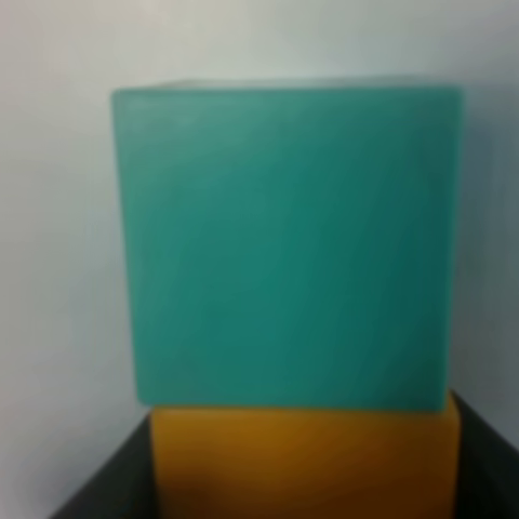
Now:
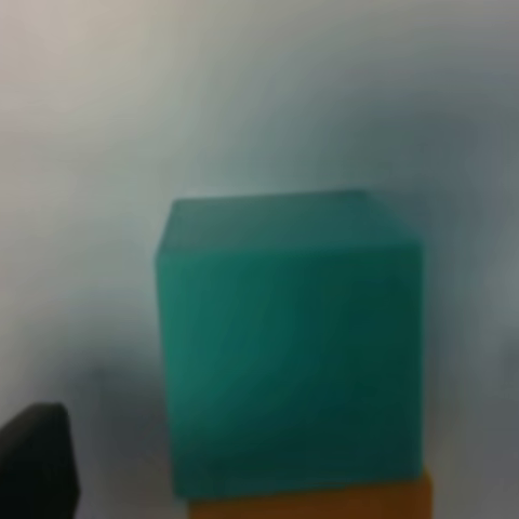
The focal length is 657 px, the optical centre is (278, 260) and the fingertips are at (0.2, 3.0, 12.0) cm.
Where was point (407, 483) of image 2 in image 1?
[426, 416]
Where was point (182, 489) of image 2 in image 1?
[143, 389]
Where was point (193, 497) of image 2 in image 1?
[156, 403]
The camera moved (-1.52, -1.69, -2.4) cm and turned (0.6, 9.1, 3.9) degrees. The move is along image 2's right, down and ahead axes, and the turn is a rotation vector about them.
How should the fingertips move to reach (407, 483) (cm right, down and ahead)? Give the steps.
In image 1: (426, 416)
Lens distortion: small
With the camera's turn undone = (426, 416) rotated by (-0.6, -9.1, -3.9) degrees = (330, 413)
Disparity in x = 330 − 407 = -77 px
Pixels from centre = 330 − 278 = 52 px
Depth = (focal length × move right − pixels from centre × move ahead) ÷ disparity = (657 × (-1.52) − 52 × (-2.4)) ÷ (-77) = (-998.64 − (-124.8)) ÷ (-77) = -873.84 ÷ (-77) = 11.3 cm
Right of the camera = (x − centre x) × depth ÷ focal length = (407 − 278) × 11.3 ÷ 657 = 2.2 cm
Down from the camera = (y − centre y) × depth ÷ focal length = (483 − 260) × 11.3 ÷ 657 = 3.8 cm
From the fingertips = (right, down, depth) − fingertips = (2.2, 3.8, 11.3) − (0.2, 3.0, 12.0) = (2.0, 0.8, -0.7) cm
Would closing now pinch that exact spot? yes
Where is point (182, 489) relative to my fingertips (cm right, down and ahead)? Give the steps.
In image 1: (143, 389)
Lens distortion: small
With the camera's turn undone = (143, 389) rotated by (-0.6, -9.1, -3.9) degrees = (39, 415)
Disparity in x = 39 − 182 = -143 px
Pixels from centre = 39 − 278 = -239 px
Depth = (focal length × move right − pixels from centre × move ahead) ÷ disparity = (657 × (-1.52) − (-239) × (-2.4)) ÷ (-143) = (-998.64 − 573.6) ÷ (-143) = -1572.24 ÷ (-143) = 11.0 cm
Right of the camera = (x − centre x) × depth ÷ focal length = (182 − 278) × 11.0 ÷ 657 = -1.6 cm
Down from the camera = (y − centre y) × depth ÷ focal length = (489 − 260) × 11.0 ÷ 657 = 3.8 cm
From the fingertips = (right, down, depth) − fingertips = (-1.6, 3.8, 11.0) − (0.2, 3.0, 12.0) = (-1.8, 0.8, -1.0) cm
Would closing now pinch that exact spot? yes
